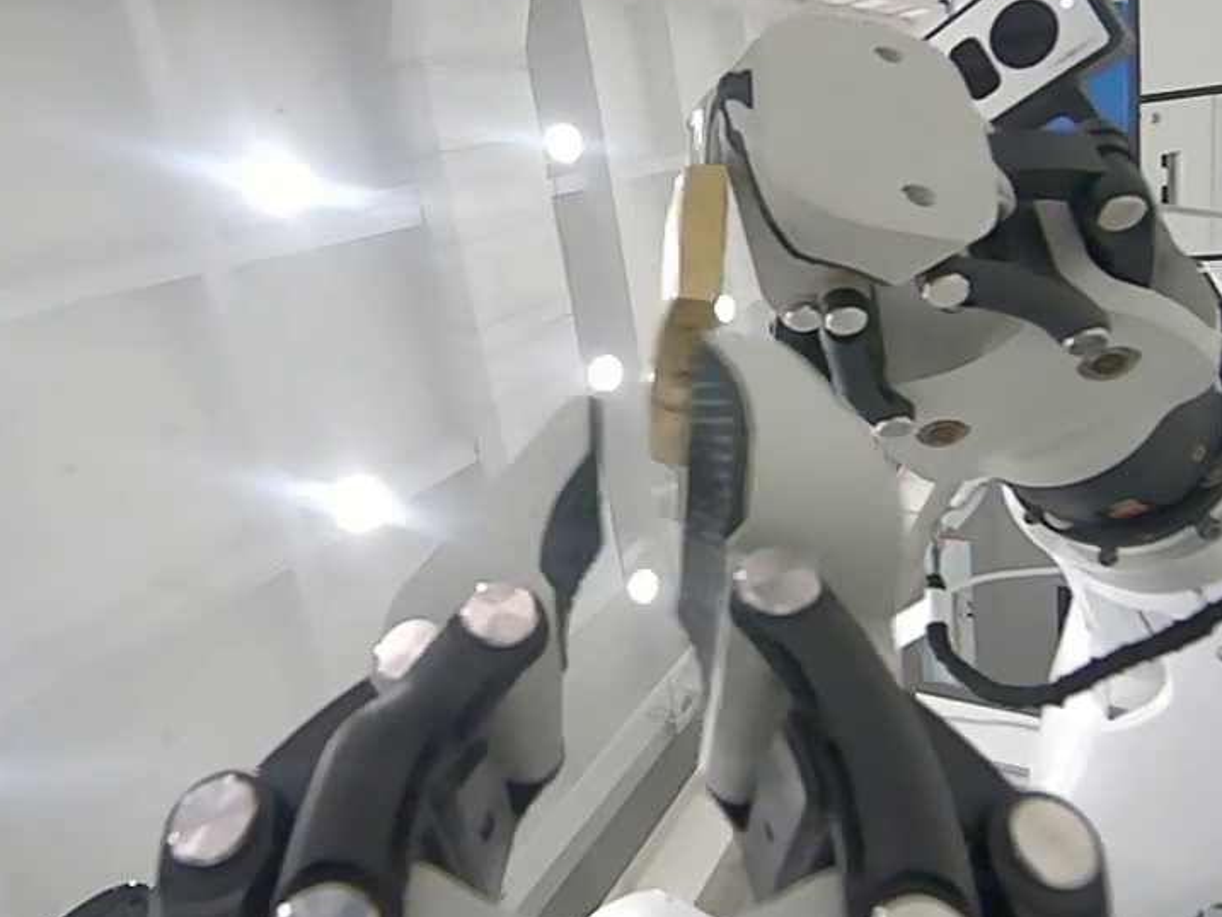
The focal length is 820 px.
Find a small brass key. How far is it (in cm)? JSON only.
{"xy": [670, 387], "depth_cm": 13.3}
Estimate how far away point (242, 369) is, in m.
3.026
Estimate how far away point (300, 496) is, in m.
3.229
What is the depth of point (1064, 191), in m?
0.174
